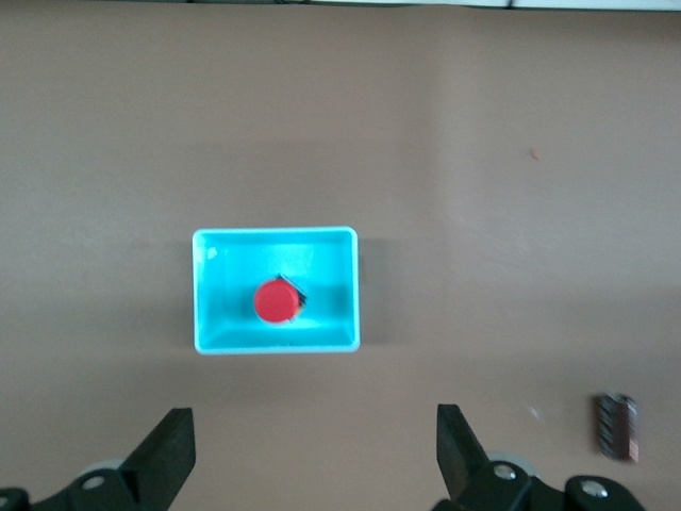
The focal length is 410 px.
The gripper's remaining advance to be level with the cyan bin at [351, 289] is 21.0 cm.
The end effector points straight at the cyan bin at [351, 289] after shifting 1.7 cm right and 1.8 cm up.
